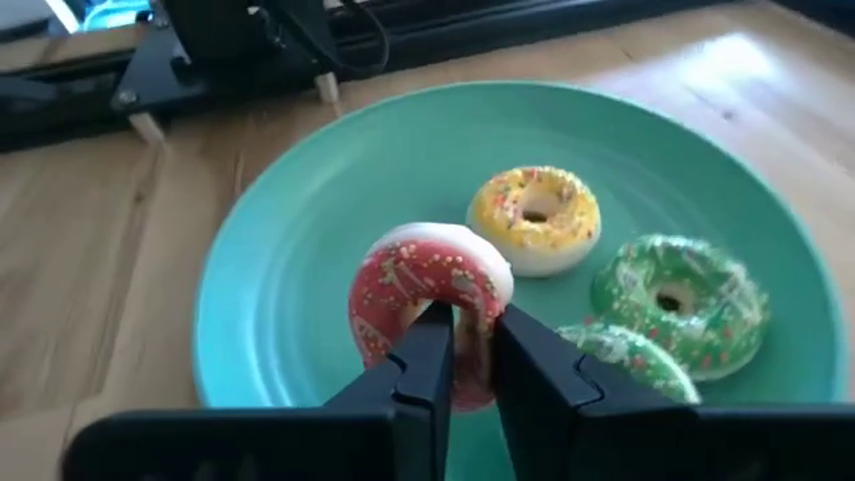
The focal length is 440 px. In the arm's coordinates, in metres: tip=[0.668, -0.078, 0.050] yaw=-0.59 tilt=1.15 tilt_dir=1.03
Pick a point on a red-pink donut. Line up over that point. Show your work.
Red-pink donut: pixel (400, 301)
Spot straight below the gripper: (478, 317)
Offset right in the picture ≈ -0.017 m
Offset up in the picture ≈ -0.003 m
Picture right, in the arm's axes = (cos(yaw), sin(yaw)) = (cos(-0.59), sin(-0.59)) = (0.831, -0.556)
Picture up, in the arm's axes = (-sin(yaw), cos(yaw)) = (0.556, 0.831)
Move = offset right · picture right + offset up · picture up = -0.017 · (0.831, -0.556) + (-0.003) · (0.556, 0.831) = (-0.016, 0.007) m
New position = tip + move = (0.668, -0.078) + (-0.016, 0.007) = (0.652, -0.071) m
Distance to move = √((-0.016)² + 0.007²) = 0.017 m
Lined up before moving (within 0.02 m)? 0.017 < 0.02, so yes
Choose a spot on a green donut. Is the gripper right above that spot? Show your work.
Green donut: pixel (675, 301)
Spot straight below the gripper: (478, 317)
Offset right in the picture ≈ 0.061 m
Offset up in the picture ≈ 0.018 m
Picture right, in the arm's axes = (cos(yaw), sin(yaw)) = (cos(-0.59), sin(-0.59)) = (0.831, -0.556)
Picture up, in the arm's axes = (-sin(yaw), cos(yaw)) = (0.556, 0.831)
Move = offset right · picture right + offset up · picture up = 0.061 · (0.831, -0.556) + 0.018 · (0.556, 0.831) = (0.061, -0.019) m
New position = tip + move = (0.668, -0.078) + (0.061, -0.019) = (0.729, -0.097) m
Distance to move = √(0.061² + (-0.019)²) = 0.064 m
Lined up (within 0.02 m)? 0.064 ≥ 0.02, so no
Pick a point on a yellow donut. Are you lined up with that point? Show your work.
Yellow donut: pixel (536, 219)
Spot straight below the gripper: (478, 317)
Offset right in the picture ≈ 0.025 m
Offset up in the picture ≈ 0.055 m
Picture right, in the arm's axes = (cos(yaw), sin(yaw)) = (cos(-0.59), sin(-0.59)) = (0.831, -0.556)
Picture up, in the arm's axes = (-sin(yaw), cos(yaw)) = (0.556, 0.831)
Move = offset right · picture right + offset up · picture up = 0.025 · (0.831, -0.556) + 0.055 · (0.556, 0.831) = (0.051, 0.032) m
New position = tip + move = (0.668, -0.078) + (0.051, 0.032) = (0.719, -0.046) m
Distance to move = √(0.051² + 0.032²) = 0.060 m
Lined up (within 0.02 m)? 0.060 ≥ 0.02, so no
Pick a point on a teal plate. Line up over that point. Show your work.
Teal plate: pixel (267, 267)
Spot straight below the gripper: (478, 317)
Offset right in the picture ≈ -0.076 m
Offset up in the picture ≈ 0.043 m
Picture right, in the arm's axes = (cos(yaw), sin(yaw)) = (cos(-0.59), sin(-0.59)) = (0.831, -0.556)
Picture up, in the arm's axes = (-sin(yaw), cos(yaw)) = (0.556, 0.831)
Move = offset right · picture right + offset up · picture up = -0.076 · (0.831, -0.556) + 0.043 · (0.556, 0.831) = (-0.039, 0.078) m
New position = tip + move = (0.668, -0.078) + (-0.039, 0.078) = (0.629, 0.000) m
Distance to move = √((-0.039)² + 0.078²) = 0.087 m
Lined up before moving (within 0.02 m)? 0.087 ≥ 0.02, so no
